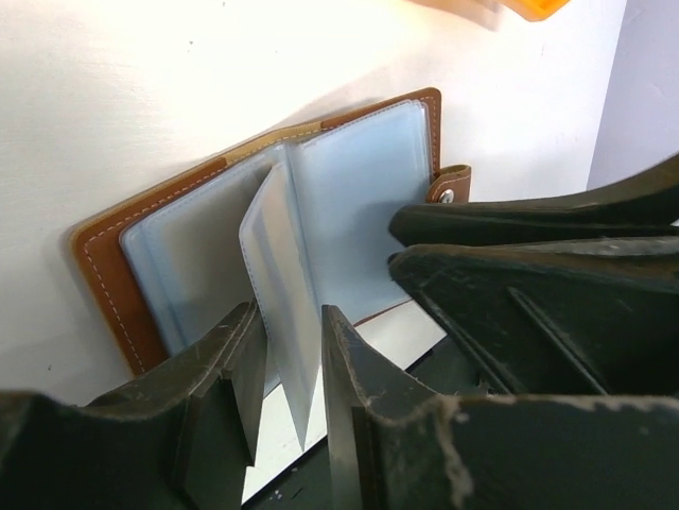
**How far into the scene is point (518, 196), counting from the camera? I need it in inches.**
17.0 inches

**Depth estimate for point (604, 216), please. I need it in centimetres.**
17.8 centimetres

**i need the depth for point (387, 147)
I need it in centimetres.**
18.8 centimetres

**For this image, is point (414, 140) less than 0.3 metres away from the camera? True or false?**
True

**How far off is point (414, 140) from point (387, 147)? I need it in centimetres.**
1.3 centimetres

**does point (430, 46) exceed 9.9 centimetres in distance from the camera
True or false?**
True

